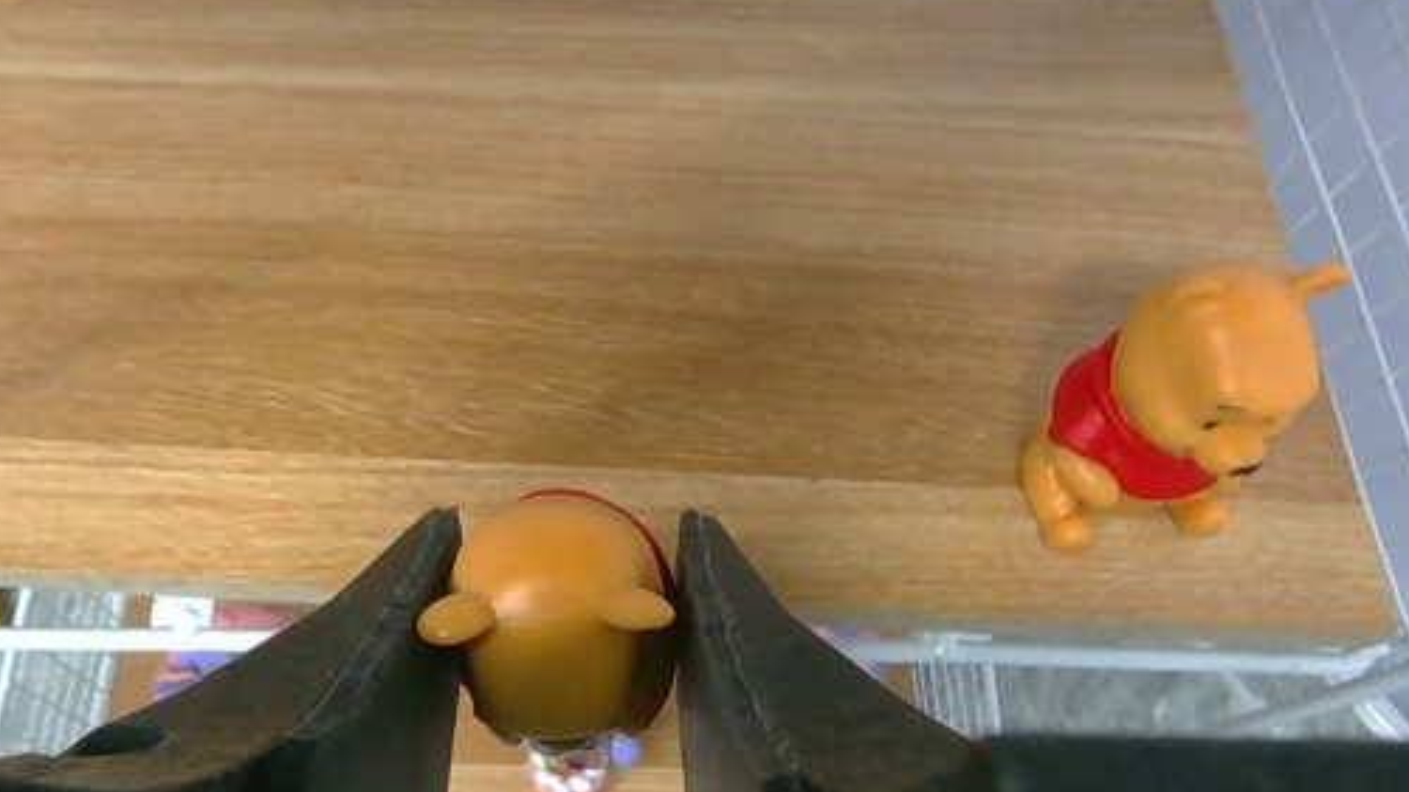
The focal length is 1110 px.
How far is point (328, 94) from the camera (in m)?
0.211
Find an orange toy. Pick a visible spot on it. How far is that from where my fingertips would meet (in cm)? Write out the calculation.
Where the fingertips would meet: pixel (569, 543), depth ~ 14.9 cm
Orange toy: pixel (1165, 412), depth ~ 14.8 cm
Forward = object depth - fingertip depth = 14.8 - 14.9 = -0.1 cm
Right of the fingertips ~ 8.0 cm
Down from the fingertips ~ -1.8 cm
Straight-line distance = sqrt(forward**2 + right**2 + down**2) = sqrt((-0.1)**2 + 8.0**2 + (-1.8)**2) = 8.2 cm
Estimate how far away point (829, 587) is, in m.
0.171
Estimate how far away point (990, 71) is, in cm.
22.1
